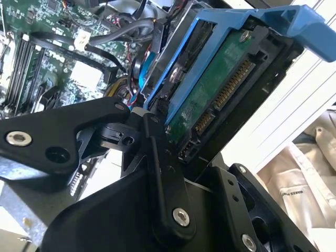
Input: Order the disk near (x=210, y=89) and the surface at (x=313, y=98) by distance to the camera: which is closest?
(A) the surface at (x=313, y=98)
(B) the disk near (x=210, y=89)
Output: B
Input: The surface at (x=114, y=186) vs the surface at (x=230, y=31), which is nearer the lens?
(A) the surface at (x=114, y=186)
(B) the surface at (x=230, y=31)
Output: A
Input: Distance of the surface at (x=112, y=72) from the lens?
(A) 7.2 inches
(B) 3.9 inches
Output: A
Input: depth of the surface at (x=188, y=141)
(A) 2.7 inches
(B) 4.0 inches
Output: B
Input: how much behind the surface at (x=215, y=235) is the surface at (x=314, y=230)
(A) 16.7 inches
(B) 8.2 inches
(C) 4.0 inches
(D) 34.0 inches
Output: A
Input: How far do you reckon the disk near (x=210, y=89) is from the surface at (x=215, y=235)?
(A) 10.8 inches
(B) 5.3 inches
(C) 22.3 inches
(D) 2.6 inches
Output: D
